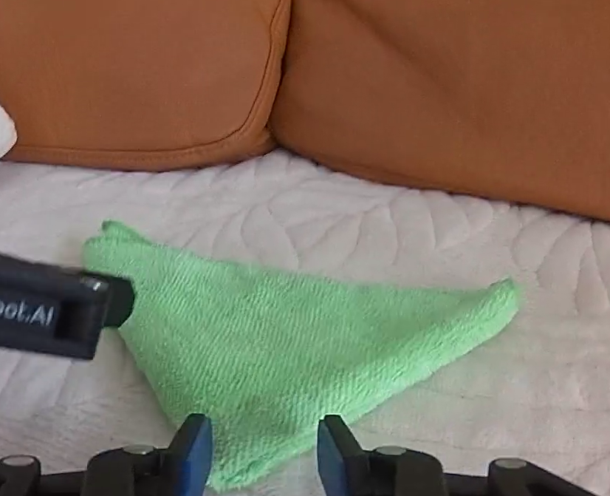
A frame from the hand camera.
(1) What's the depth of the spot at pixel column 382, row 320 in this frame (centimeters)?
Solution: 23.7cm.
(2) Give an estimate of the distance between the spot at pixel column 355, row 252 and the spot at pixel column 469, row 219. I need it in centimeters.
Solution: 9.0cm.
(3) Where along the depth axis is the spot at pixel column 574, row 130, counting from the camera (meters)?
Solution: 0.352m.
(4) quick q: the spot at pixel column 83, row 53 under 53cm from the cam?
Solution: Yes.
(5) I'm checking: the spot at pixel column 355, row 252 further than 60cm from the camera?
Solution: No.
